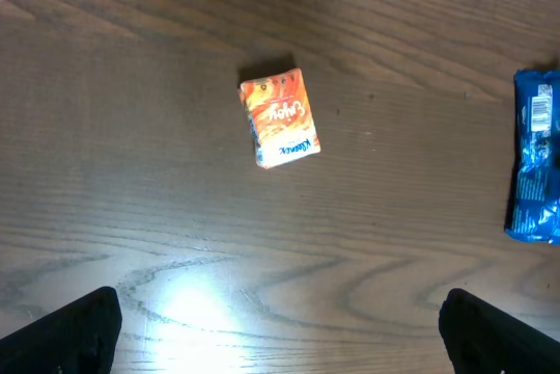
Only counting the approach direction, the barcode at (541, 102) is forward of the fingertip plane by 11.3 inches.
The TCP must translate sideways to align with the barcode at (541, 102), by 11.0 inches right.
